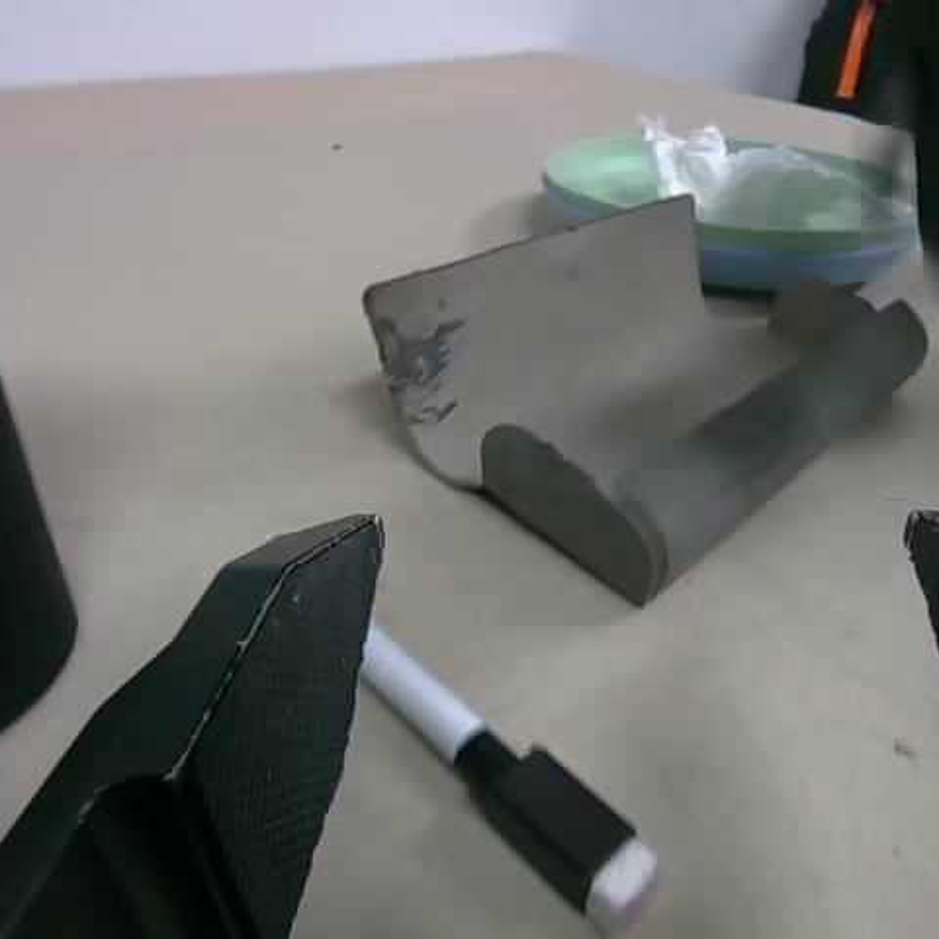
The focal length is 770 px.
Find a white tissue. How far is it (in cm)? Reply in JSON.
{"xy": [738, 186], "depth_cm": 37.2}
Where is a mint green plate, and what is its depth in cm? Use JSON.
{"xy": [603, 175], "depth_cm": 42.6}
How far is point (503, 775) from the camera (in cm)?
13.3
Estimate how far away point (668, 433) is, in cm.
23.9
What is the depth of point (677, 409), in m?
0.253
